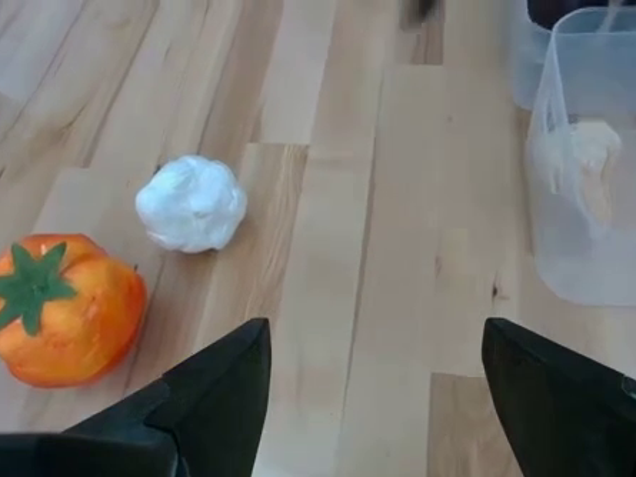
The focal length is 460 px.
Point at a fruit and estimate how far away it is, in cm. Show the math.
Location: (59, 307)
Edge pixels: (13, 376), (101, 248)
Size in pixels = √((101 − 13)² + (376 − 248)²) = 155 px
True size ≈ 7.2 cm
Depth = focal length × true size / size in pixels = 460 × 7.2 / 155 = 21.4 cm
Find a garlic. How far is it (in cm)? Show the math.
Location: (190, 204)
Edge pixels: (156, 243), (230, 170)
Size in pixels = √((230 − 156)² + (243 − 170)²) = 104 px
True size ≈ 5.8 cm
Depth = focal length × true size / size in pixels = 460 × 5.8 / 104 = 25.7 cm
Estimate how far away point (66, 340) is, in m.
0.213
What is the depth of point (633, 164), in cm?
28.8
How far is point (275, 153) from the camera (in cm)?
31.6
